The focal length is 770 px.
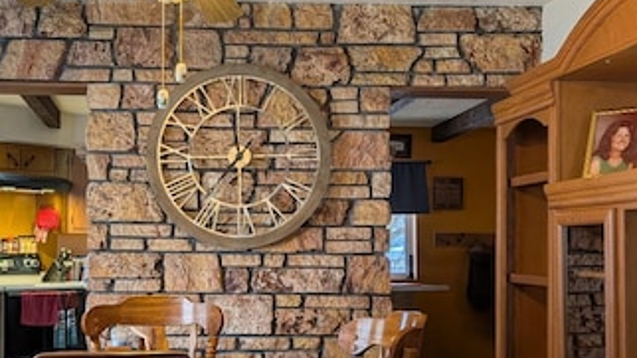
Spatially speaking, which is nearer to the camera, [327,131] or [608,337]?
[608,337]

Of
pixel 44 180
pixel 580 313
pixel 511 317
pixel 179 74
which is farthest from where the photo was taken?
pixel 44 180

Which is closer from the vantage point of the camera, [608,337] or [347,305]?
[608,337]

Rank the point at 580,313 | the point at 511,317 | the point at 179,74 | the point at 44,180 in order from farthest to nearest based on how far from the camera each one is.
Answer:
the point at 44,180
the point at 511,317
the point at 580,313
the point at 179,74

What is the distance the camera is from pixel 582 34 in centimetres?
301

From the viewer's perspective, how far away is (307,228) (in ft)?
12.6

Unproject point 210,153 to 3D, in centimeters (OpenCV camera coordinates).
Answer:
(-54, -13, 377)

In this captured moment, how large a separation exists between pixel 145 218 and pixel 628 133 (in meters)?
2.15

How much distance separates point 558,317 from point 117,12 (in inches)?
96.7

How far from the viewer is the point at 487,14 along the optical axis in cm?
408

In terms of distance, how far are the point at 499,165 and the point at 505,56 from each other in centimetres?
71

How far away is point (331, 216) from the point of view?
3876 mm

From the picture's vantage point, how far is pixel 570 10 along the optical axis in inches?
152

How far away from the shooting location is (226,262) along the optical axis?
12.3ft

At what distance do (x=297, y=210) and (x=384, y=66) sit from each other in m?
0.86

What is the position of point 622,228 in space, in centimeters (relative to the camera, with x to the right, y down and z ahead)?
(99, 17, 265)

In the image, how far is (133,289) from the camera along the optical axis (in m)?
3.68

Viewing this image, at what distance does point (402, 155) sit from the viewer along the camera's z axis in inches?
279

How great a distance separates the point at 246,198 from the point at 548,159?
141 centimetres

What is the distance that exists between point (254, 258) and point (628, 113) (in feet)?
5.79

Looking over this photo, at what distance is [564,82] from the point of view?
320 centimetres

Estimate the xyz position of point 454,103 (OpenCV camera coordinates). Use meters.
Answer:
(1.00, -0.56, 5.96)

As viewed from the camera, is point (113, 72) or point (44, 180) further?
point (44, 180)
